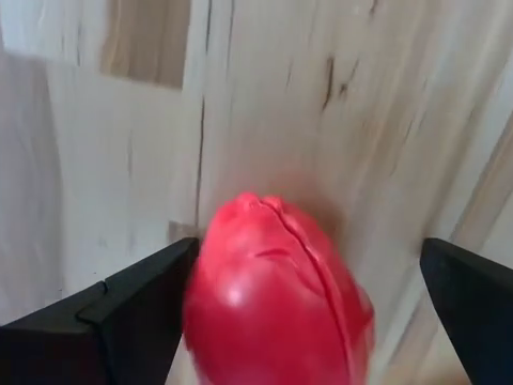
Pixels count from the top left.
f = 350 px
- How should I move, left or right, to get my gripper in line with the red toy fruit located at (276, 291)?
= left
